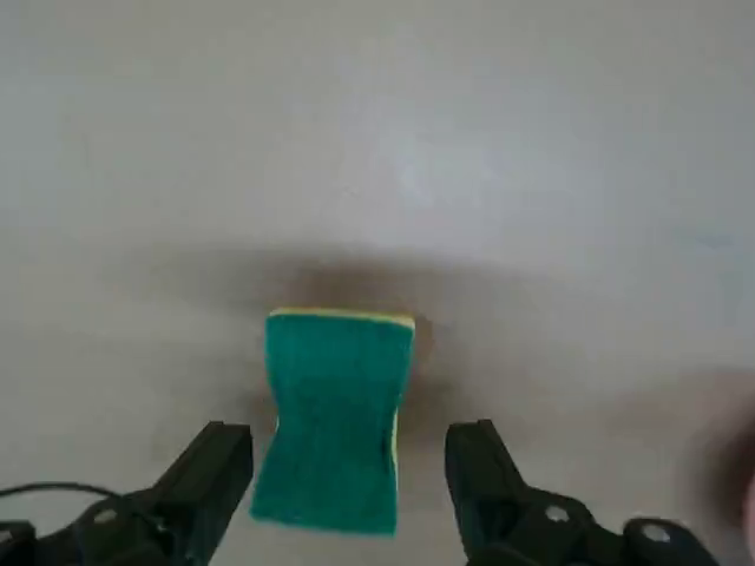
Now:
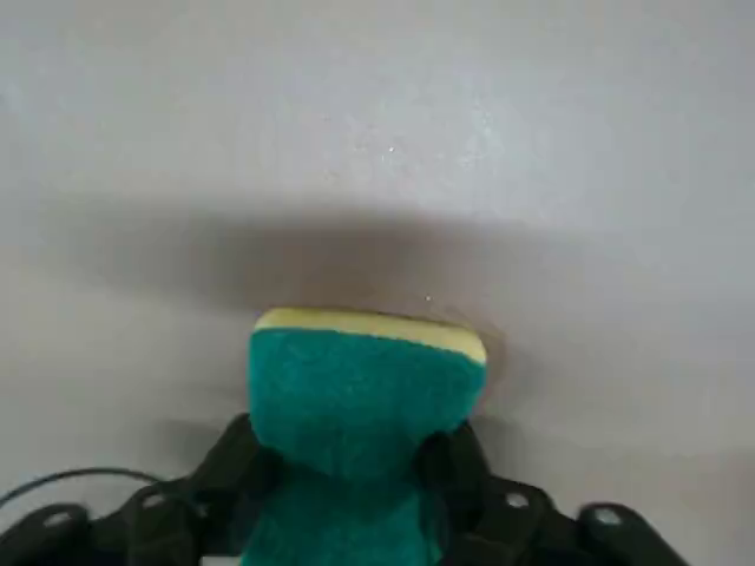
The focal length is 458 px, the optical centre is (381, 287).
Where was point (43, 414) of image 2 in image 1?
[122, 381]
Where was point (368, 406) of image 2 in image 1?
[336, 359]
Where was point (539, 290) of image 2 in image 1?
[454, 289]
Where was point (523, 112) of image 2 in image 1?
[436, 173]
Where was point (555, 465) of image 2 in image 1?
[472, 410]
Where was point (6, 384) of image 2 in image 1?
[99, 360]
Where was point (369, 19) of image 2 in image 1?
[335, 118]
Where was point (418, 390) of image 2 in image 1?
[366, 350]
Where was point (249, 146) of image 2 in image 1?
[261, 199]
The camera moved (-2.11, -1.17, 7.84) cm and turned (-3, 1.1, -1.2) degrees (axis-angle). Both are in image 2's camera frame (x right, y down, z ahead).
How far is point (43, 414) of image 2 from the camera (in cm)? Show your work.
Match in image 1: (122, 381)
Lens distortion: small
Corrected for the turn = (122, 381) rotated by (3, -1.1, 1.2) degrees = (111, 352)
Parallax in x = 111 − 43 = 68 px
Pixels from centre = 111 − 381 = -270 px
Depth = (focal length × move right − pixels from centre × move ahead) / parallax = (458 × (-2.11) − (-270) × 7.84) / 68 = (-966.38 − (-2116.8)) / 68 = 1150.42 / 68 = 16.9 cm
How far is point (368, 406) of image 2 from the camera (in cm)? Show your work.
Match in image 1: (336, 359)
Lens distortion: small
Corrected for the turn = (336, 359) rotated by (3, -1.1, 1.2) degrees = (326, 334)
Parallax in y = 334 − 406 = -72 px
Pixels from centre = 334 − 287 = 47 px
Depth = (focal length × move down − pixels from centre × move ahead) / parallax = (458 × (-1.17) − 47 × 7.84) / (-72) = (-535.86 − 368.48) / (-72) = -904.34 / (-72) = 12.6 cm
